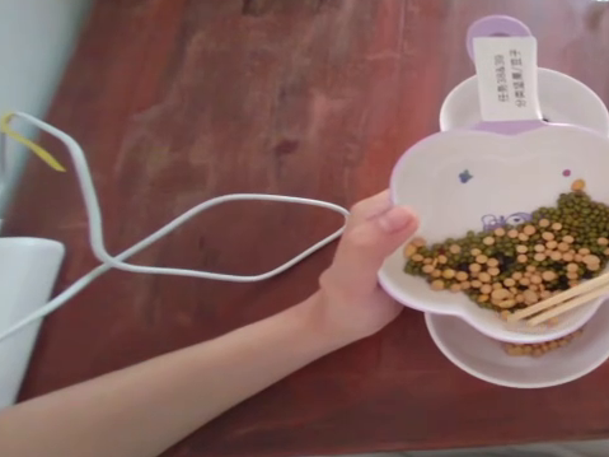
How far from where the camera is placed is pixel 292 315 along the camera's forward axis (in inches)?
10.21

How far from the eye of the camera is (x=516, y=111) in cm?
16.5

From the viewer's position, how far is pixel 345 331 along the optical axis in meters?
0.232

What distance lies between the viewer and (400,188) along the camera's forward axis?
19.1 centimetres

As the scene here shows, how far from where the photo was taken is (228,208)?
354mm

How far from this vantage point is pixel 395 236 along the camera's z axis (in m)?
0.176

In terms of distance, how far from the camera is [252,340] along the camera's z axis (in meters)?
0.260

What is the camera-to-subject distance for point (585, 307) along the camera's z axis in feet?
0.562

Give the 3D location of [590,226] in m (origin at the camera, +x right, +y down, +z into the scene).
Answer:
(0.147, 0.000, 0.187)

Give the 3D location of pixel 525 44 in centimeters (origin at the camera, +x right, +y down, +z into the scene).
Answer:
(8.9, -11.2, 15.8)

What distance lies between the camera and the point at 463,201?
213mm
